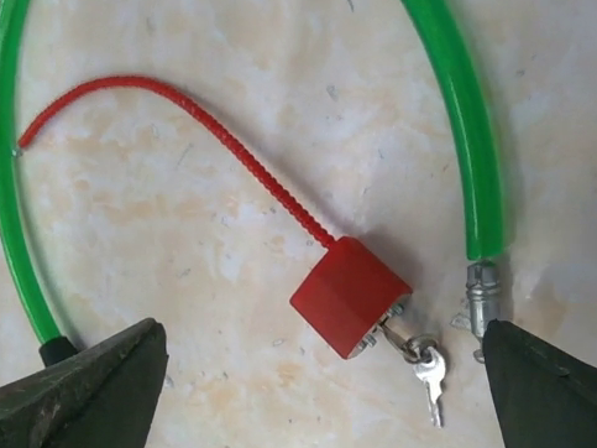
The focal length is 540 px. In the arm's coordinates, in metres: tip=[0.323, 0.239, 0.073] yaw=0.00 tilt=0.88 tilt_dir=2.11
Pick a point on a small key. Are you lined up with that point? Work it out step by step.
Small key: at (431, 370)
Spot straight below the gripper: (395, 302)
Error right in the image ≈ 0.009 m
Error up in the image ≈ -0.027 m
Image right, in the arm's axes = (cos(yaw), sin(yaw)) = (cos(0.00), sin(0.00)) = (1.000, 0.000)
Image up, in the arm's axes = (-sin(yaw), cos(yaw)) = (0.000, 1.000)
Move = error right × image right + error up × image up = 0.009 × (1.000, 0.000) + (-0.027) × (0.000, 1.000) = (0.009, -0.027) m
Goal = tip + move = (0.323, 0.239) + (0.009, -0.027) = (0.332, 0.212) m
Length of the move = √(0.009² + (-0.027)²) = 0.028 m
Lined up (within 0.02 m)? 0.028 ≥ 0.02, so no
